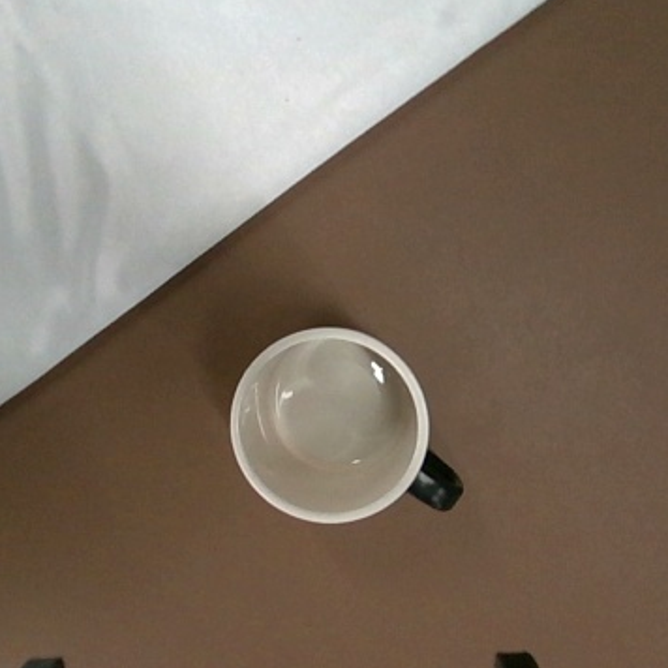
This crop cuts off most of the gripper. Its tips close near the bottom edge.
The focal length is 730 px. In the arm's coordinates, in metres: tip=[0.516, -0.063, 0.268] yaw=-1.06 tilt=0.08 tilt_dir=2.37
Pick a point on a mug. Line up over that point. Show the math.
Mug: pixel (329, 408)
Spot straight below the gripper: (345, 437)
Gap right in the picture ≈ -0.009 m
Gap up in the picture ≈ 0.017 m
Picture right, in the arm's axes = (cos(yaw), sin(yaw)) = (cos(-1.06), sin(-1.06)) = (0.489, -0.872)
Picture up, in the arm's axes = (-sin(yaw), cos(yaw)) = (0.872, 0.489)
Move = gap right · picture right + gap up · picture up = -0.009 · (0.489, -0.872) + 0.017 · (0.872, 0.489) = (0.010, 0.016) m
Target = tip + move = (0.516, -0.063) + (0.010, 0.016) = (0.526, -0.047) m
Length of the move = √(0.010² + 0.016²) = 0.019 m
Lined up to begin with (within 0.02 m)? 0.019 < 0.02, so yes
